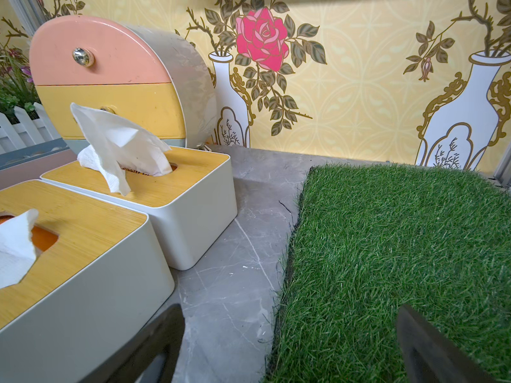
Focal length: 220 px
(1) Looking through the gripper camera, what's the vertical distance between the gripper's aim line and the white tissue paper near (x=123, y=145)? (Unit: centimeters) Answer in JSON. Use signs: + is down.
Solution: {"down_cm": -2.9}
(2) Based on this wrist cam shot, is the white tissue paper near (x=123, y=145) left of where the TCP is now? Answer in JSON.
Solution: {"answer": true}
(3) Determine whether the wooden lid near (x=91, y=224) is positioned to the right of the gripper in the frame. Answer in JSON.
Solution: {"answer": false}
